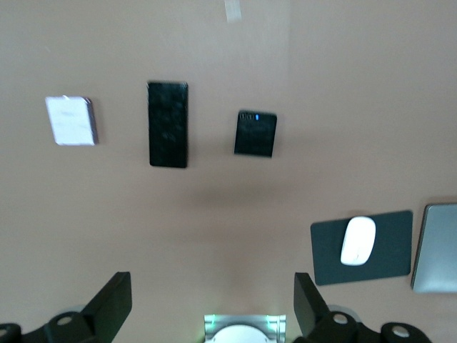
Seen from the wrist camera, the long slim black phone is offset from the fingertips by 0.104 meters left.
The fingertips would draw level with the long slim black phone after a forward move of 0.349 meters.
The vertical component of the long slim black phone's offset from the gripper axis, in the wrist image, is 0.122 meters up.
